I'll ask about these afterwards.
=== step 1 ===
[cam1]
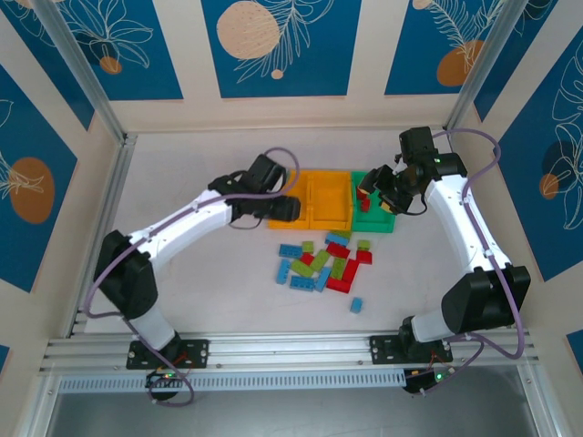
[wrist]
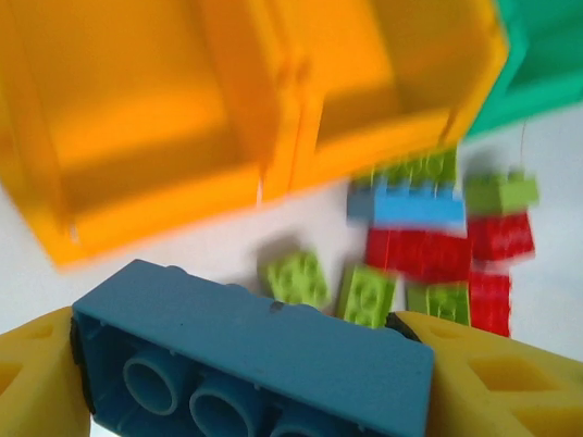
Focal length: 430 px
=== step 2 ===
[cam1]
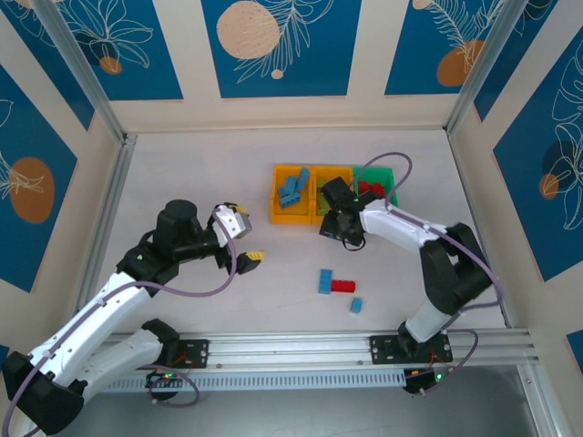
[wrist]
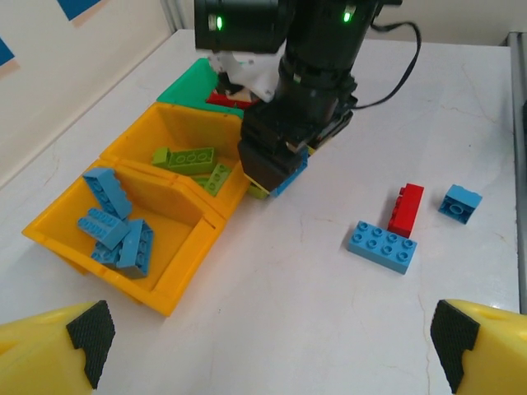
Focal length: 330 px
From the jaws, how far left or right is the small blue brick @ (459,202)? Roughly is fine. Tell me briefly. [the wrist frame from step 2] 210 millimeters right, roughly.
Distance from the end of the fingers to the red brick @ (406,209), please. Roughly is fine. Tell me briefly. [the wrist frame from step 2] Around 296 millimeters to the red brick @ (406,209).
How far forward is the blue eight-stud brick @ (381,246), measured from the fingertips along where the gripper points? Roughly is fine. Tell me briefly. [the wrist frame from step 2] 212 millimeters from the fingertips.
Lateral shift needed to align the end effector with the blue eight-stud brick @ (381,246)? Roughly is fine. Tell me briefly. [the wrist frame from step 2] For the blue eight-stud brick @ (381,246): 119 millimeters right.
